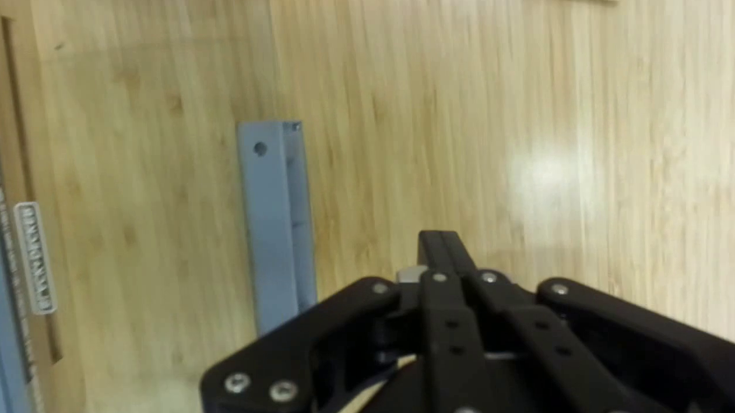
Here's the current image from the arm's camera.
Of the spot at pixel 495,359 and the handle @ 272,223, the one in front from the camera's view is the spot at pixel 495,359.
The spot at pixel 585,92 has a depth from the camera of 0.26 m.
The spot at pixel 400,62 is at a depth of 0.26 m.
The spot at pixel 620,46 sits 0.25 m from the camera.
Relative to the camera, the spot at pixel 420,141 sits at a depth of 0.27 m.
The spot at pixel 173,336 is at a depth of 0.30 m.
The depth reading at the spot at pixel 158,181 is 0.29 m.
